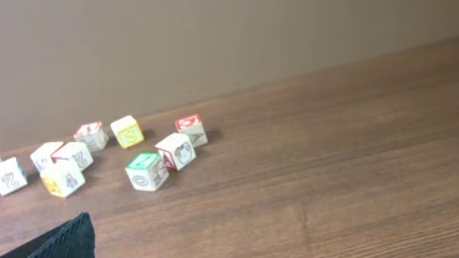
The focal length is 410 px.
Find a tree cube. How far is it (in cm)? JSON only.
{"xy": [147, 173], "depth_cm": 43.0}
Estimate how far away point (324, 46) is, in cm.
62.4
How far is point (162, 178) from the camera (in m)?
0.45
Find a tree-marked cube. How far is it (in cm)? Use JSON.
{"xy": [6, 173], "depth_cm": 48.9}
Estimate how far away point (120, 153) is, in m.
0.53
